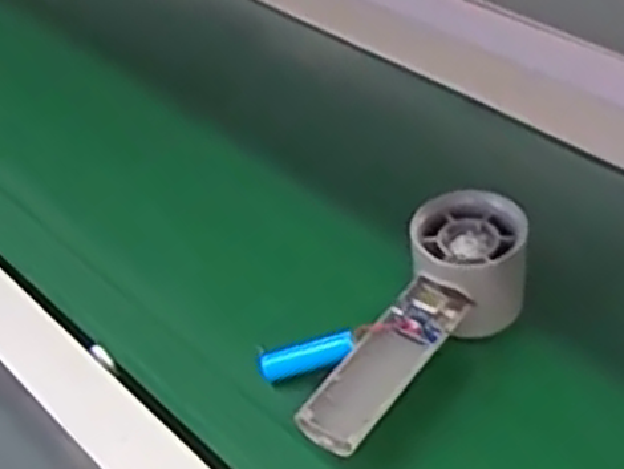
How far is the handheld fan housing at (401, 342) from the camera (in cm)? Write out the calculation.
Edge pixels: (499, 193), (343, 458)
True size: about 15.4 cm
Size in the image = sqrt((499 - 343)^2 + (458 - 193)^2) = 308 px
Focal length: about 1050 px
Depth = focal length * true size / size in the image = 1050 * 15.4 / 308 = 52.5 cm
